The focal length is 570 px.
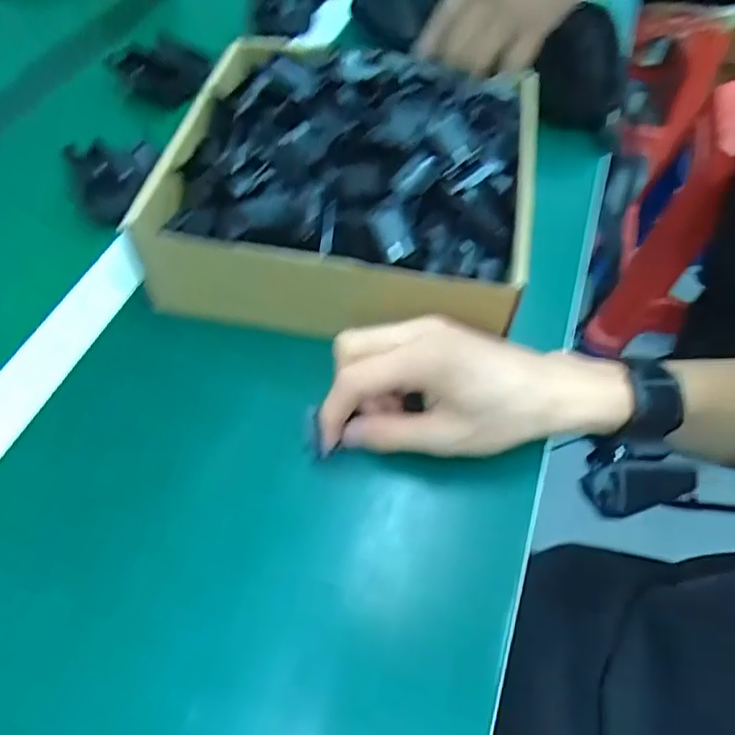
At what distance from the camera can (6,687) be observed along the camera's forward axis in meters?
0.359

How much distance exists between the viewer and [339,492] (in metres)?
0.425

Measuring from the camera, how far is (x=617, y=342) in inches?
46.26

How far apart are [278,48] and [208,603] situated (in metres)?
0.424

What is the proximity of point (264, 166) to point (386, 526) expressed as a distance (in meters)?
0.266

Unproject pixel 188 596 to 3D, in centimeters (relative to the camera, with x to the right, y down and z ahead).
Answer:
(-13.0, 16.6, 41.5)

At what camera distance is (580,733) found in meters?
0.362

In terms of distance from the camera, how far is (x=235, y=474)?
42.8 centimetres

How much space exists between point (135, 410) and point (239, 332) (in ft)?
0.325

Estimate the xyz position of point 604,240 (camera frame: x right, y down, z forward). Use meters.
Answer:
(0.253, -0.136, 0.609)

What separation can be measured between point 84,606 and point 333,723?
189 mm

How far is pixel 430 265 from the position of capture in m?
0.354

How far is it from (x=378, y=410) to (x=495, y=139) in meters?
0.197

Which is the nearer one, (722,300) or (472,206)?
(472,206)

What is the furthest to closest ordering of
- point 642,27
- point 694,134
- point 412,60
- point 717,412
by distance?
1. point 642,27
2. point 694,134
3. point 412,60
4. point 717,412

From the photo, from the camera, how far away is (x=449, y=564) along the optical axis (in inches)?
16.26

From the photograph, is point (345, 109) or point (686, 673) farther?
point (345, 109)

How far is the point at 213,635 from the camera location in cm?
40.9

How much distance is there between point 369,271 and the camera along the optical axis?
0.321 meters

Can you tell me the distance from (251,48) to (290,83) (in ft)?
0.191

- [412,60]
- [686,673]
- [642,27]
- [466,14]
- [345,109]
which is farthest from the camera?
[642,27]

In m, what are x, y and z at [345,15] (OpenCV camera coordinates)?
(-0.025, -0.389, 0.633)

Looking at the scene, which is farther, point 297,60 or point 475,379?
point 297,60
